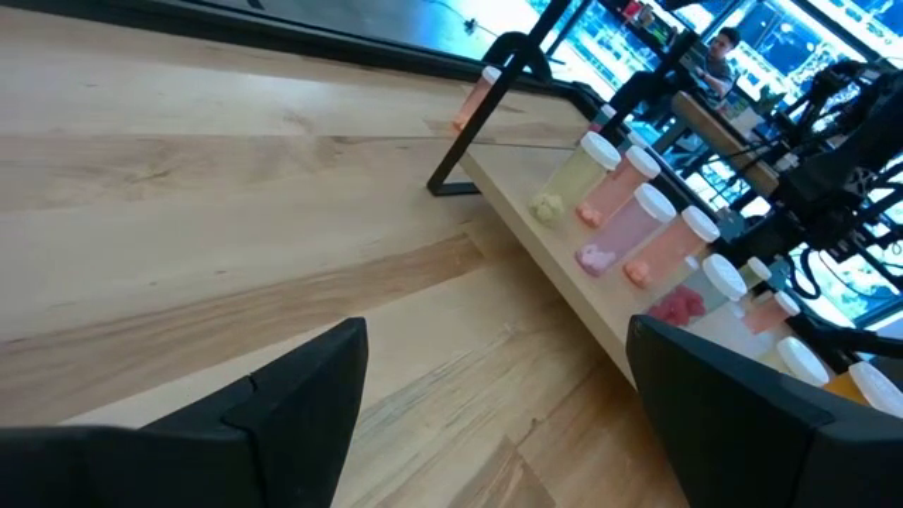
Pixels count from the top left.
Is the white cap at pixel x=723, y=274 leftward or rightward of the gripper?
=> Hmm, right.
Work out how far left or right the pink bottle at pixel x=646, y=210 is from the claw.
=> It comes to 3.9 inches to the right.
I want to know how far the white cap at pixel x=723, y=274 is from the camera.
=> Approximately 9.7 inches.
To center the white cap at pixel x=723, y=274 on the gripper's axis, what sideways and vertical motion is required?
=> Shift 5.3 inches to the right and 1.5 inches down.
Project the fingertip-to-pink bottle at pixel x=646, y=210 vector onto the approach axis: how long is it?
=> Approx. 6.4 inches.
